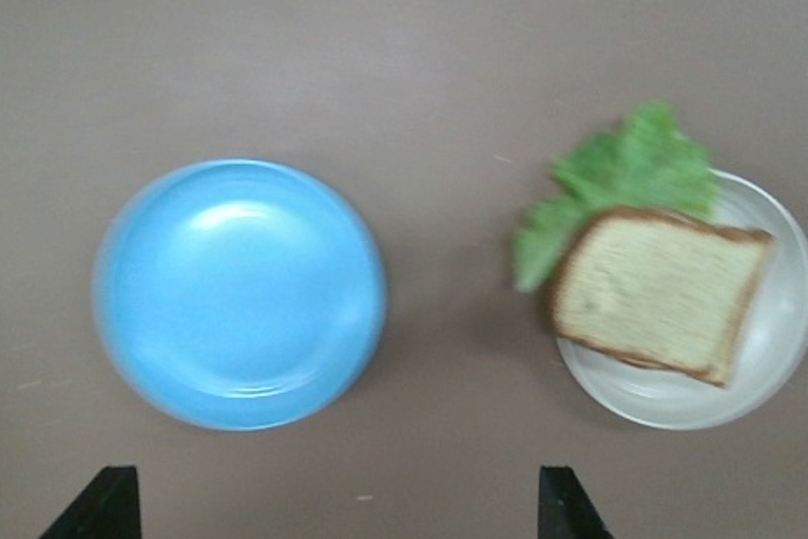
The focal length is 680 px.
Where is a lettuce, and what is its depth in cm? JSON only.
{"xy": [615, 182], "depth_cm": 48.6}
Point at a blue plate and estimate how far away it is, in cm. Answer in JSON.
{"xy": [239, 293], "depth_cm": 50.2}
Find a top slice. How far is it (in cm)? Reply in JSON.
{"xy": [664, 290], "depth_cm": 47.8}
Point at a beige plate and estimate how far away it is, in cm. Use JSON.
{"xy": [779, 353], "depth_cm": 51.8}
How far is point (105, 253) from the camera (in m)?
0.501
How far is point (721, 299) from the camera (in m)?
0.488
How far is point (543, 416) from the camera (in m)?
0.534
